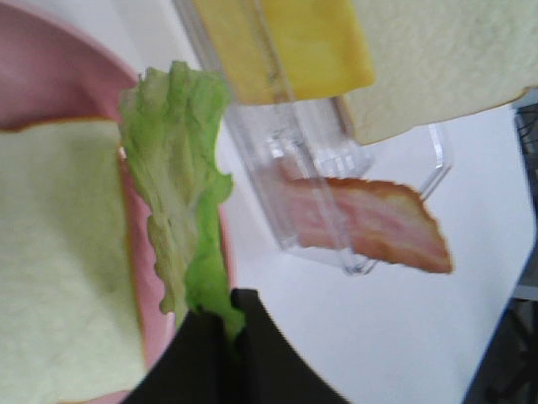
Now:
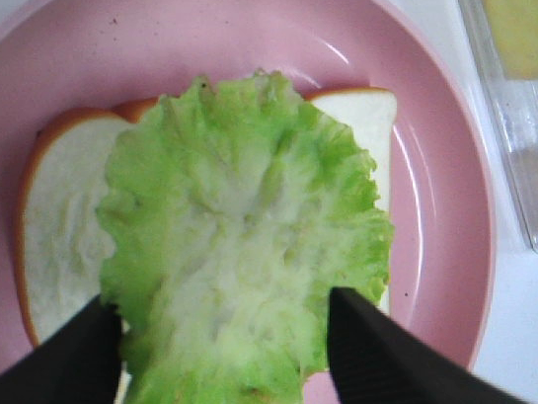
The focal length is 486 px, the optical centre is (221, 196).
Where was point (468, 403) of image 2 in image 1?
on the gripper
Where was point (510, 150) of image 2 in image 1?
[252, 166]
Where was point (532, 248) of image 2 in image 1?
[284, 249]
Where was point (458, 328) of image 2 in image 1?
hidden
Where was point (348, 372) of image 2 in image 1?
on the gripper
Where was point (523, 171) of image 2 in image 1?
[265, 183]
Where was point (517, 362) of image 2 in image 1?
hidden
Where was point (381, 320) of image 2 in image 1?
on the gripper
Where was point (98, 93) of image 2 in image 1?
out of view
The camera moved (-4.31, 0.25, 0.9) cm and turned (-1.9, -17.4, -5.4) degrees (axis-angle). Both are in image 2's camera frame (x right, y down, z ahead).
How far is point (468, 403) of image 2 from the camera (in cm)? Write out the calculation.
Same point in image 1: it moves with the camera, so can't triangulate
Estimated depth ≈ 7.0 cm
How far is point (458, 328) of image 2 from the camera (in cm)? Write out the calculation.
Same point in image 1: hidden, so can't triangulate
Estimated depth ≈ 20.2 cm
